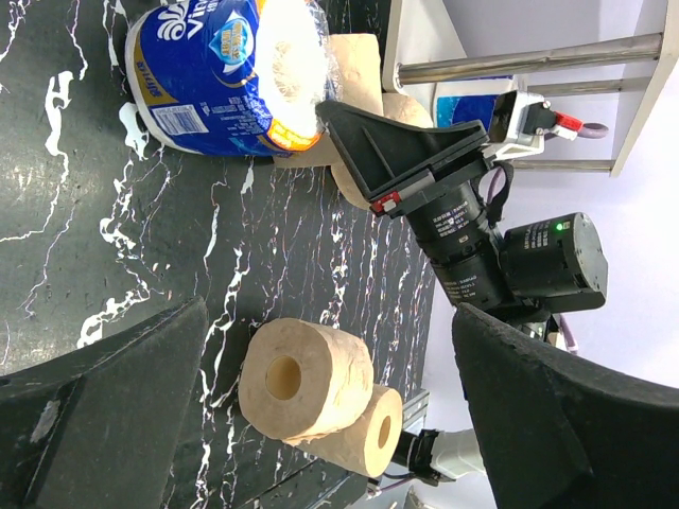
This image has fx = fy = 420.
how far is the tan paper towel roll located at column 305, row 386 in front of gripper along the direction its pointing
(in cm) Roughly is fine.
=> 8 centimetres
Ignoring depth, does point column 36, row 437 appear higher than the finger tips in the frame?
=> no
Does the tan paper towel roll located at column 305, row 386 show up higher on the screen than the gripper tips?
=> no
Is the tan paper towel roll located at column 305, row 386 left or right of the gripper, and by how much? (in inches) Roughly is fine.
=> 1 inch to the left
